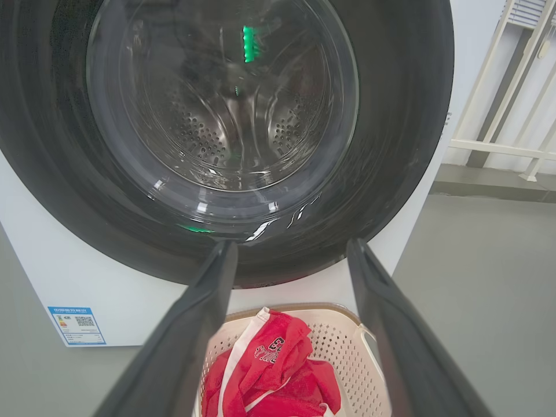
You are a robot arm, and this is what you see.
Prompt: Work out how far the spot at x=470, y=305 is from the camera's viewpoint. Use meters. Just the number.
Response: 0.718

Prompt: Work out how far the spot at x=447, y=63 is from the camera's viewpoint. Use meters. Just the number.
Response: 0.268

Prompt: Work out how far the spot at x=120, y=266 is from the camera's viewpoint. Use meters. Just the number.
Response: 0.429

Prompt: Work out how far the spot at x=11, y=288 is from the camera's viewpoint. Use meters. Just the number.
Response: 0.654

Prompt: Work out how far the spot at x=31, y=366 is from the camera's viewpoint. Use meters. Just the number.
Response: 0.518

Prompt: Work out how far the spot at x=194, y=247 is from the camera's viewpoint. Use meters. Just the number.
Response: 0.386

